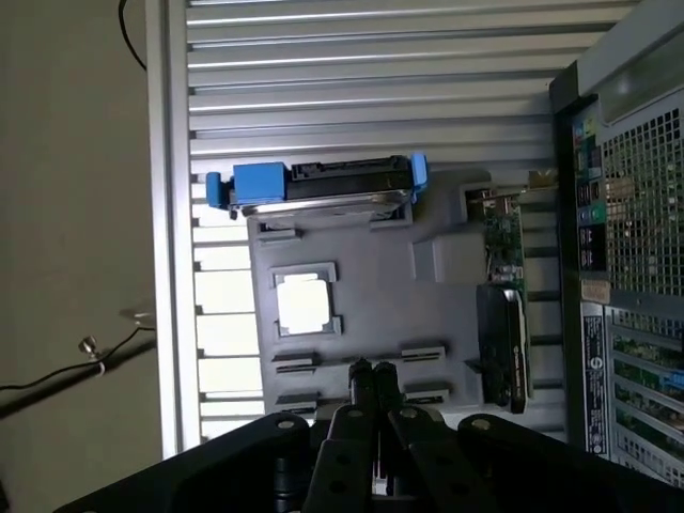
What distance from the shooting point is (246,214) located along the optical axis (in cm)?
23.3

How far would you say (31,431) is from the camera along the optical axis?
123.2cm

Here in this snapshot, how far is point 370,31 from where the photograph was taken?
1.233 ft

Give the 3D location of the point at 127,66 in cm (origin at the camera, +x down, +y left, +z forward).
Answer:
(-57.7, 63.3, 123.4)

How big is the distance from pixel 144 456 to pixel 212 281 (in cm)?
109.3

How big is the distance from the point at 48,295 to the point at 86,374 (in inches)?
35.79

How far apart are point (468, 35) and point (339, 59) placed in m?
0.117

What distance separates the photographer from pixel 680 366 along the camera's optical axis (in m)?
0.260

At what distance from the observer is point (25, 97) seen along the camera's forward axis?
1.257m

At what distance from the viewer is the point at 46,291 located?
4.075 feet

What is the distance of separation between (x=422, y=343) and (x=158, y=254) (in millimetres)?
249

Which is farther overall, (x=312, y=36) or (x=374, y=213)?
(x=312, y=36)

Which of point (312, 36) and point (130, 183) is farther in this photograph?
point (130, 183)

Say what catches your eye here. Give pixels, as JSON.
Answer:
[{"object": "ram", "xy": [296, 405]}]

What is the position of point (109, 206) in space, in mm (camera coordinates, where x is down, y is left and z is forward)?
(-161, 683, 1232)

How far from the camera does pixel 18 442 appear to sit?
123.5cm

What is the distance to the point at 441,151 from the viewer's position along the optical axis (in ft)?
1.222

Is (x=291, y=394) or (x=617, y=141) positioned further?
(x=291, y=394)
